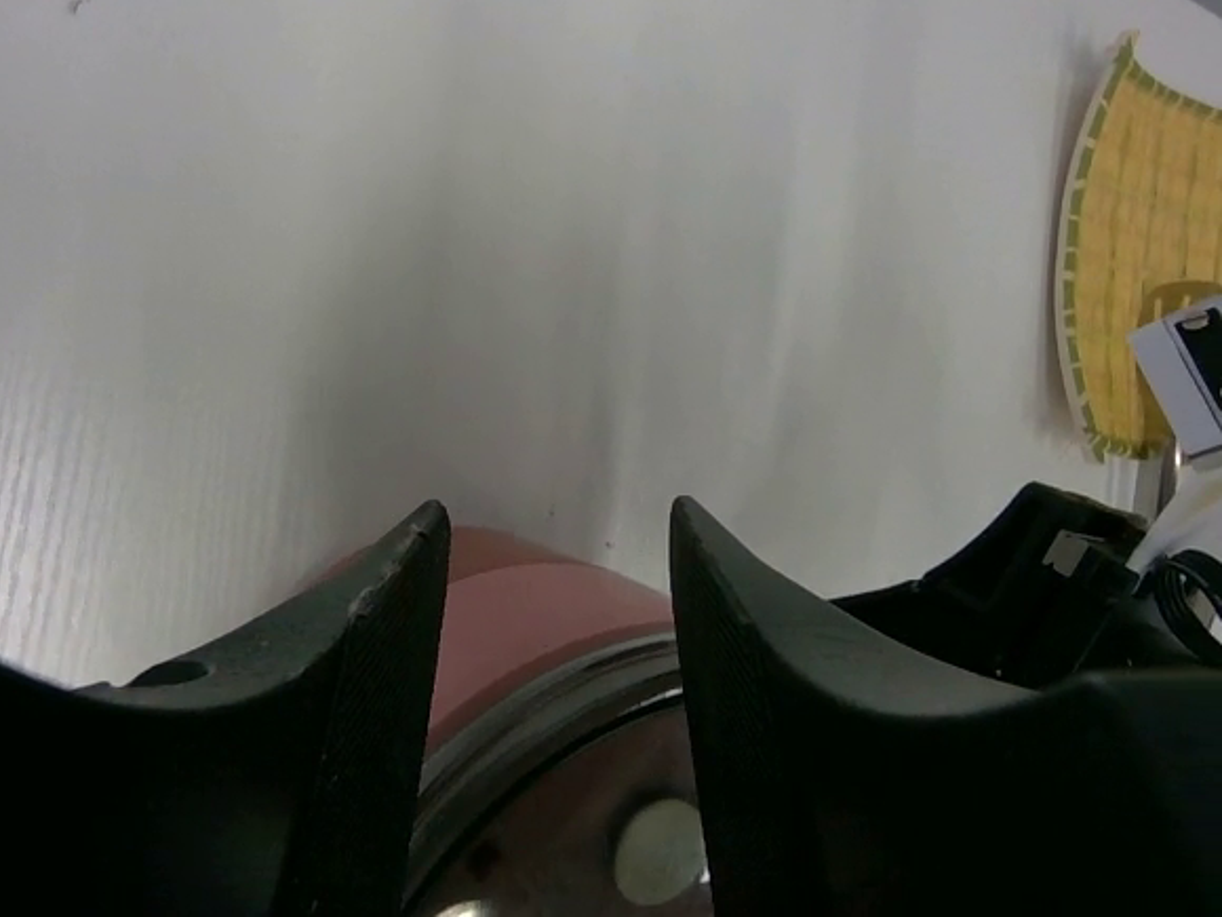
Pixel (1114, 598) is 0.177 m above the table.
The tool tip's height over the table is 0.156 m.
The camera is 0.293 m above the table.
